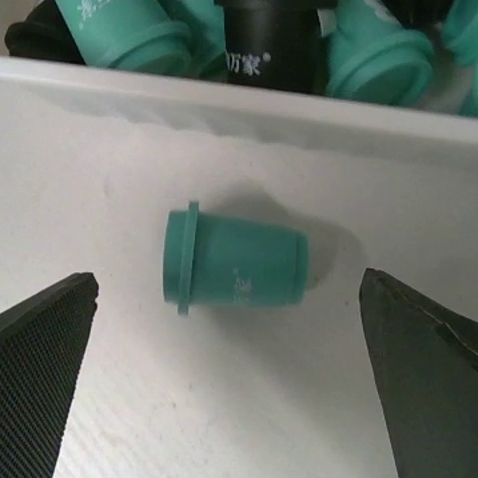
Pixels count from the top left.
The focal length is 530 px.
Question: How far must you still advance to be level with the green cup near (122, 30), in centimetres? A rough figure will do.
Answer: Roughly 6 cm

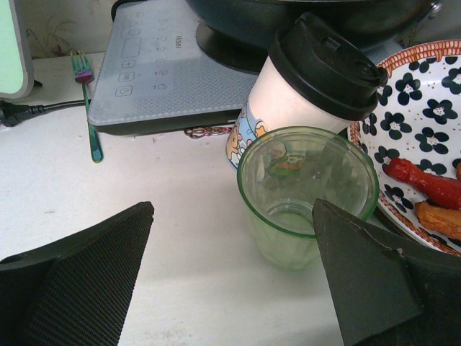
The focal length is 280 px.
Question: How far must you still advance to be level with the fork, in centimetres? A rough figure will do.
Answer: Roughly 30 cm

